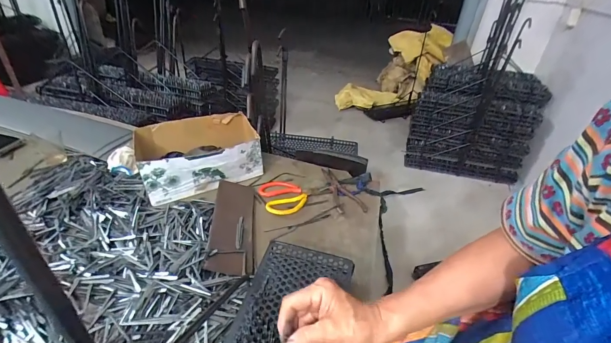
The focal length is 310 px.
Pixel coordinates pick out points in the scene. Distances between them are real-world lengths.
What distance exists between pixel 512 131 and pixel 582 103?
0.287 m

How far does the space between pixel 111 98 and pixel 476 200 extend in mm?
1756

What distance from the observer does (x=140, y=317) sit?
1.521 ft

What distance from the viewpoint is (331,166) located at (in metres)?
0.867

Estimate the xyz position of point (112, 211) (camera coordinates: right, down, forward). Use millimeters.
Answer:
(-429, 89, 691)

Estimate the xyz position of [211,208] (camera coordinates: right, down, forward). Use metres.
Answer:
(-0.217, 0.085, 0.716)

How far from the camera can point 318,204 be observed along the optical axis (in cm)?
74.1

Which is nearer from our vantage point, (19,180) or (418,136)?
(19,180)

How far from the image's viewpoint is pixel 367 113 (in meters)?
2.361

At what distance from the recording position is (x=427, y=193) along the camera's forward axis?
1629 mm

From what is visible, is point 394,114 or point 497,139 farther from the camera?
point 394,114

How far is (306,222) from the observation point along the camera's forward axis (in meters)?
0.685

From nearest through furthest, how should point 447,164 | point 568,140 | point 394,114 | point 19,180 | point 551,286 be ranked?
point 551,286, point 19,180, point 568,140, point 447,164, point 394,114

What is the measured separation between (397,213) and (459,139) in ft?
1.765

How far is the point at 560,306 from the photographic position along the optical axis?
8.88 inches

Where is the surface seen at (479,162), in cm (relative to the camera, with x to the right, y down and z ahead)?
(92.3, -4.6, 164.5)

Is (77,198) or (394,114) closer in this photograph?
(77,198)

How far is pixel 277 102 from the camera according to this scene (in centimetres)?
232.8

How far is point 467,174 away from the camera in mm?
1669

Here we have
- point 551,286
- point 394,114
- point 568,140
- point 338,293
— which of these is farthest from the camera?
point 394,114

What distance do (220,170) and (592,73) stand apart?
1599 millimetres

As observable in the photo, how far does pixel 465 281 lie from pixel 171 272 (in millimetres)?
449

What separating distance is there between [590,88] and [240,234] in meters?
1.618
